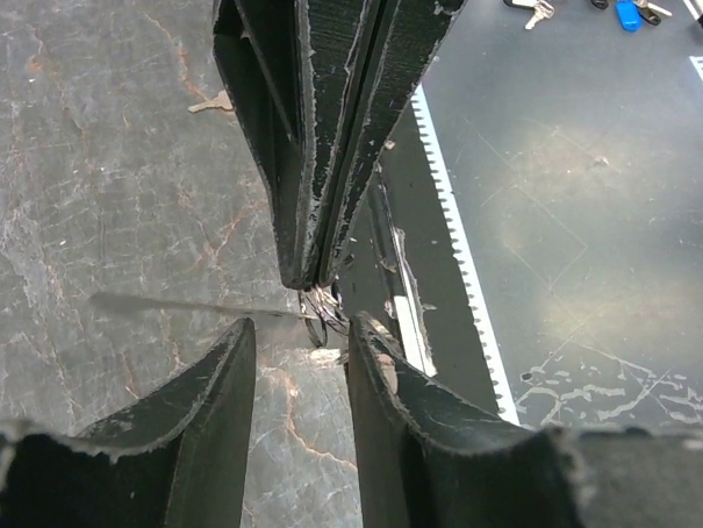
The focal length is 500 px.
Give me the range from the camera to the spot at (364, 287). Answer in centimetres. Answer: I'd say 43.6 cm.
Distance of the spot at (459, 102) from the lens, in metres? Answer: Approximately 0.542 m.
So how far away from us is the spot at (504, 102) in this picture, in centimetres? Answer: 55.1 cm.
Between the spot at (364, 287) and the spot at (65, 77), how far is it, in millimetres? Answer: Around 365 mm, point to point.
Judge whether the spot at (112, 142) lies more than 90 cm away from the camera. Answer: no
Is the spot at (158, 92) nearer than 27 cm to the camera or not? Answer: no
